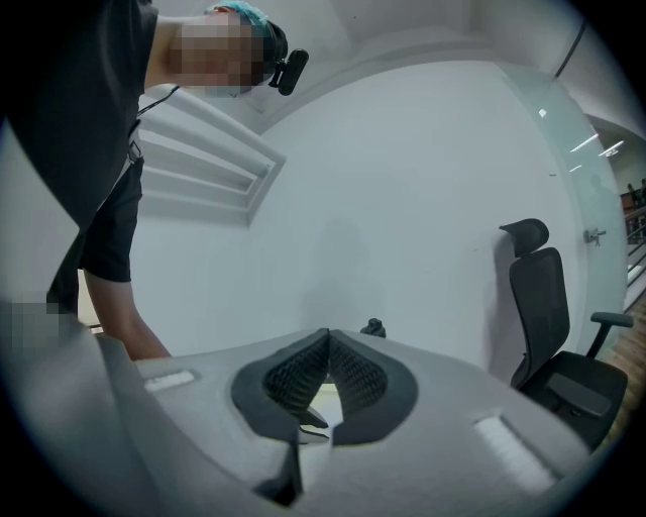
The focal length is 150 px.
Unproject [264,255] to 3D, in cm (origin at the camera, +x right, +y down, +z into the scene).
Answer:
(-52.1, 0.2, 125.3)

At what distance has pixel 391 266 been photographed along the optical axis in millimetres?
815

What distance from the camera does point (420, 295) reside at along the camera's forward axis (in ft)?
2.431

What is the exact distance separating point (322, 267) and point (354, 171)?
665 mm

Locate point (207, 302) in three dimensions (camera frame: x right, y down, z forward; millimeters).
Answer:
(-867, 342, 927)

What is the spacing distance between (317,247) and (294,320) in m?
0.597

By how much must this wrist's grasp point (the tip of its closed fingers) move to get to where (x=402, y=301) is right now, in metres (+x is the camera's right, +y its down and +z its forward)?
(0.435, 0.203, 0.677)

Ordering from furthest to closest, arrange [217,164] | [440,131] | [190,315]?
[217,164] > [190,315] > [440,131]

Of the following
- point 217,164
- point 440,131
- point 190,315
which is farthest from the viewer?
point 217,164

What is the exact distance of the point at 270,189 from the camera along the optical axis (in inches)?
48.65

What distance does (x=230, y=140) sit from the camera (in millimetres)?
882

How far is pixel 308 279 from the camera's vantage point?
1.058m

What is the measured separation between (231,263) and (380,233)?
1.169 m

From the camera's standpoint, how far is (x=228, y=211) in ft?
3.988

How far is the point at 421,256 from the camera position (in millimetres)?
742

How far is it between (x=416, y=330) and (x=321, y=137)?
1473 mm

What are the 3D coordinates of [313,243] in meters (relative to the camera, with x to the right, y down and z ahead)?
(-0.085, -0.082, 1.039)

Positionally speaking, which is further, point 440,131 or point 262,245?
point 262,245

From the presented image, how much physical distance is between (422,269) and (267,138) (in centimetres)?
178.2

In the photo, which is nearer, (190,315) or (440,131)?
(440,131)

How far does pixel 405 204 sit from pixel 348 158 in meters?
0.492

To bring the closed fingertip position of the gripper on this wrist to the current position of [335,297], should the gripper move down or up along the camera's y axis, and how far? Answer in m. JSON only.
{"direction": "down", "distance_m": 0.217}

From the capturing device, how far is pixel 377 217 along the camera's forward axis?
2.783 ft

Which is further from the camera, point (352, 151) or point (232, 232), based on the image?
point (232, 232)

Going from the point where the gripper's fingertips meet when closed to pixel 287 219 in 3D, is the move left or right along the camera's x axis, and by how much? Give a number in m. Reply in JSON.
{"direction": "left", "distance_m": 0.292}

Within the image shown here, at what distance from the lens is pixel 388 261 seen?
822mm

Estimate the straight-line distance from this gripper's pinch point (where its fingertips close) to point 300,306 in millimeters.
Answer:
1052
